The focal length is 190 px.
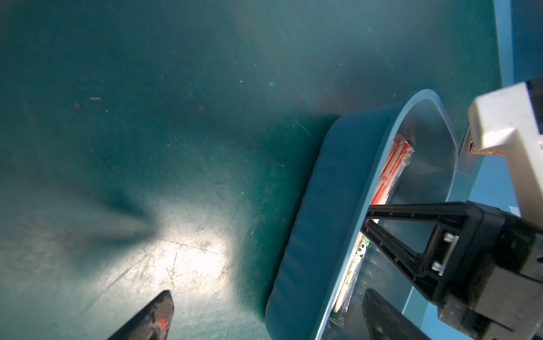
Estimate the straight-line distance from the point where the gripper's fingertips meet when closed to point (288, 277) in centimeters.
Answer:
6.9

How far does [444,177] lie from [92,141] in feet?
0.95

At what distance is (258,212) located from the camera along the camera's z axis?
15.3 cm

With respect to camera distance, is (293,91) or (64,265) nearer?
(64,265)

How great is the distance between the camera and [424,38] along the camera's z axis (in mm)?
225

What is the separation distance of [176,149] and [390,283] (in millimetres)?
263

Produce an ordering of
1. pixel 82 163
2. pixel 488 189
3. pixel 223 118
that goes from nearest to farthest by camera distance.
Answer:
pixel 82 163
pixel 223 118
pixel 488 189

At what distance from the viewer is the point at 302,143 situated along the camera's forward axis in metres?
0.16

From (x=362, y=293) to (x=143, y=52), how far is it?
0.31 metres

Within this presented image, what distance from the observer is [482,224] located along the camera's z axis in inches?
4.49

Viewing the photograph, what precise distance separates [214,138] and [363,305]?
0.12 metres

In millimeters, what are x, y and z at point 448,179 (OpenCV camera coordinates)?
(187, 3, 197)

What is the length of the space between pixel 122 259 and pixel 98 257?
0.42 inches

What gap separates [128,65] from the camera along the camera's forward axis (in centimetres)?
9.2

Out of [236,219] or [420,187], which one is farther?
[420,187]

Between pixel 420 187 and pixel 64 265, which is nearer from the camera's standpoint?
pixel 64 265

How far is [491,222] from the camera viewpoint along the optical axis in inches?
4.45

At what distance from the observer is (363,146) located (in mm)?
127

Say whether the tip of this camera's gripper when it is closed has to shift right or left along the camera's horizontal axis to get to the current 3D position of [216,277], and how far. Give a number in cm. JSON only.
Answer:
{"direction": "left", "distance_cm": 4.0}

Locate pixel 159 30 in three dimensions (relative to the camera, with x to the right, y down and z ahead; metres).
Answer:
(-0.055, -0.068, 0.095)

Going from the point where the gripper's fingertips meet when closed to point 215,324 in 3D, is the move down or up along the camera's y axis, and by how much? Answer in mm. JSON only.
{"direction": "down", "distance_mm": 64}

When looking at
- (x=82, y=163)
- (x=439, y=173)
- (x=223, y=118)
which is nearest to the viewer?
(x=82, y=163)

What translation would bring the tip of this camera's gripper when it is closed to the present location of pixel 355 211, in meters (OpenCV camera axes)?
(0.054, -0.030, 0.024)

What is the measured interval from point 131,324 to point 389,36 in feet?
0.91

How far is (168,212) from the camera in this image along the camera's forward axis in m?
0.12

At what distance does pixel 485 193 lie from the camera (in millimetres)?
515

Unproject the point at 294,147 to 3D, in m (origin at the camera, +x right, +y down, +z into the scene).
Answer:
(0.021, -0.022, 0.158)
